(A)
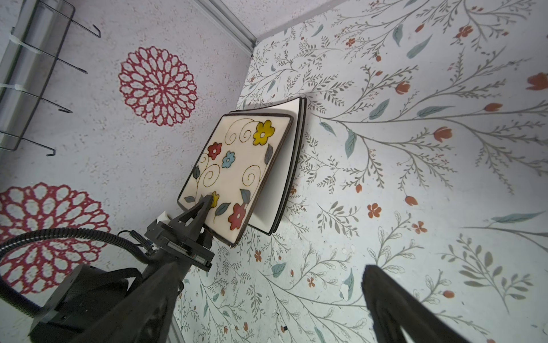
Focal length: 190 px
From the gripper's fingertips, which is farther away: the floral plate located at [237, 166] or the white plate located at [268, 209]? The floral plate.
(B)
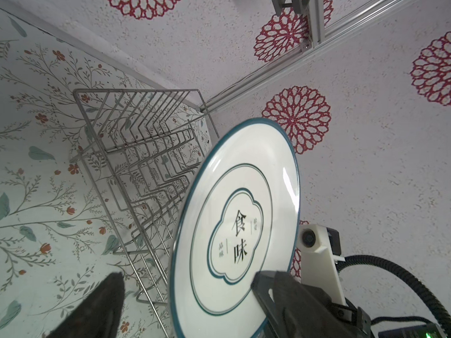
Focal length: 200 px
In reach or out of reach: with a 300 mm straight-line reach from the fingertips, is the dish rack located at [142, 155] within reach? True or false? False.
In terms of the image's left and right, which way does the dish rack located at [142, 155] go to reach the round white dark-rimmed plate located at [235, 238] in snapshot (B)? Right.
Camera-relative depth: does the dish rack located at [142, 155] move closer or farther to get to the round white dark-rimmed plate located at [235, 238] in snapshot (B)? Closer.
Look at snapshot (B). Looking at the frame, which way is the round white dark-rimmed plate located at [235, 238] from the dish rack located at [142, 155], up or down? Down.
